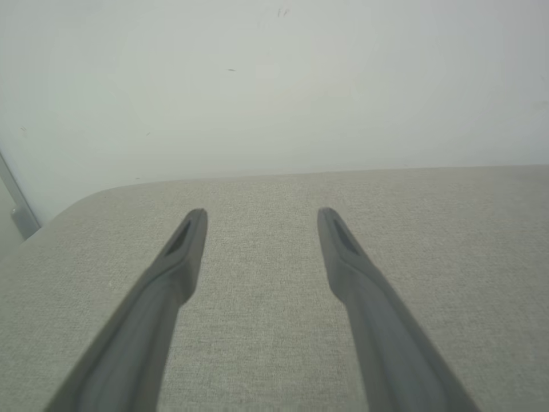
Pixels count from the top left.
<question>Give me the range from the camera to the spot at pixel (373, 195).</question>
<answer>Around 38.1 centimetres.</answer>
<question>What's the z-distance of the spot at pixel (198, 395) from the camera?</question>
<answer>Around 18.9 centimetres.</answer>
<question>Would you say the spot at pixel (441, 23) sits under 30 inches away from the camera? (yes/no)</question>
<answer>Yes.</answer>
